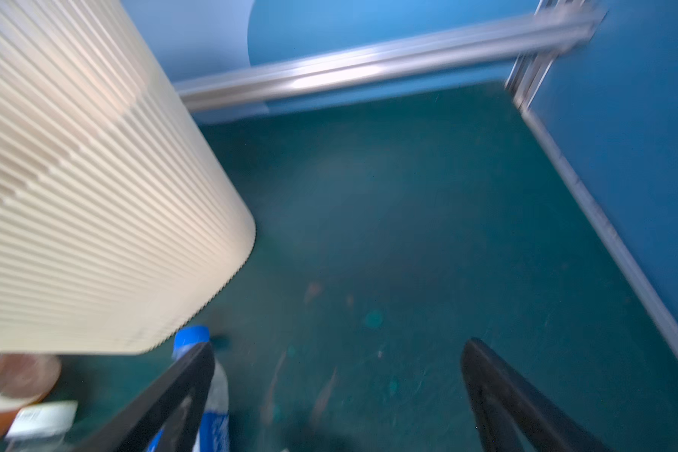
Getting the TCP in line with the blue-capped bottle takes 0.087 m left and 0.143 m down.
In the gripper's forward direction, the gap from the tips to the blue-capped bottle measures 0.037 m.
